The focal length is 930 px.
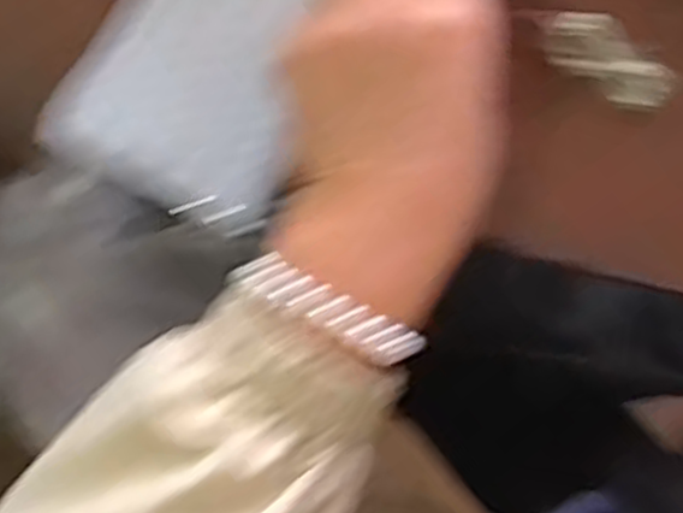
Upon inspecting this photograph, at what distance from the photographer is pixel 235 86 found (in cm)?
40.2

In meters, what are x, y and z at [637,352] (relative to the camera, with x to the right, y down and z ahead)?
(0.185, 0.059, 0.570)

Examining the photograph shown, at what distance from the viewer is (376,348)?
323mm

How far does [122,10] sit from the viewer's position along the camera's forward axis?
0.419m

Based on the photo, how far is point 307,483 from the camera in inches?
12.55

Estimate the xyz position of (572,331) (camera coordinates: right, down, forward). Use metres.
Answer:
(0.139, 0.044, 0.552)

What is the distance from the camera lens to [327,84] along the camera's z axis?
341mm

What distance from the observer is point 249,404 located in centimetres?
31.7

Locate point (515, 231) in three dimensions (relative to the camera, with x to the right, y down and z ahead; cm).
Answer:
(7.5, -1.1, 39.3)

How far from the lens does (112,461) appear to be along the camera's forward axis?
1.033 feet

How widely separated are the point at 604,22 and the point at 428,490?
0.241 m

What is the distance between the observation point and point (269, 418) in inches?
12.45

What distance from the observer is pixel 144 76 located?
406mm

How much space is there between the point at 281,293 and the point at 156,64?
141mm

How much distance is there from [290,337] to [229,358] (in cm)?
2.5
